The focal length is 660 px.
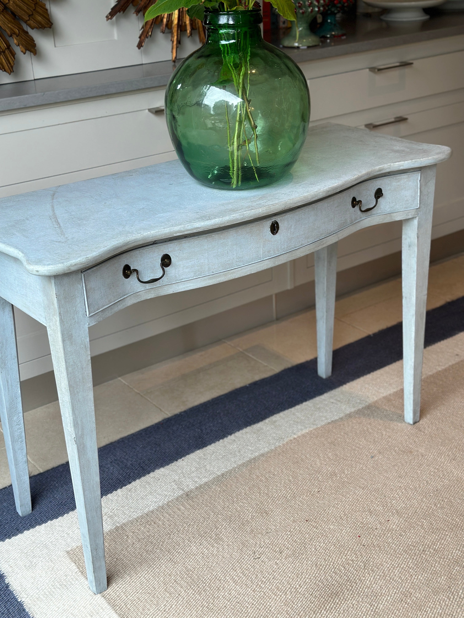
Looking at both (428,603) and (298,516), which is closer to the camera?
(428,603)

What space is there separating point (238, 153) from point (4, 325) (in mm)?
590

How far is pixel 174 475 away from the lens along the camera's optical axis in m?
1.60

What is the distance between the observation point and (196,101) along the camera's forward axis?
1175 millimetres

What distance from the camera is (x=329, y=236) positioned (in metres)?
1.33

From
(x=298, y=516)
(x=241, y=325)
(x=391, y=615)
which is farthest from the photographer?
(x=241, y=325)

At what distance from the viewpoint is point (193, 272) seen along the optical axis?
1.18 m

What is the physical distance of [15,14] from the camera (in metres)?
1.68

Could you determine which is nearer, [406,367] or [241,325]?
[406,367]

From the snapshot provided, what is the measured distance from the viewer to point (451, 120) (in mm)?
2473

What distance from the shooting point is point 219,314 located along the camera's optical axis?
7.28 ft

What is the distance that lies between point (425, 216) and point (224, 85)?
0.61 metres

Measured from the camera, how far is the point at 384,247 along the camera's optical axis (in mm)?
2496

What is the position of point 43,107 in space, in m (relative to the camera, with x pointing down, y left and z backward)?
(-0.49, 0.46, -1.59)

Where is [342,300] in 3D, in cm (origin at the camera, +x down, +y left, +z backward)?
(-3, -42, -250)

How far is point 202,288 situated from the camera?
2047mm

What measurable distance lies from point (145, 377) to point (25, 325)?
451 millimetres

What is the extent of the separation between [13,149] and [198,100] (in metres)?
0.62

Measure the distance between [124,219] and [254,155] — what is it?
0.27 m

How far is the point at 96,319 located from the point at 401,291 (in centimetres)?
174

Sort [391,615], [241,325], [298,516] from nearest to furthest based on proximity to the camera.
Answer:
[391,615] → [298,516] → [241,325]

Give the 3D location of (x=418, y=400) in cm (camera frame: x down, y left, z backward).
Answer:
(24, -49, -173)
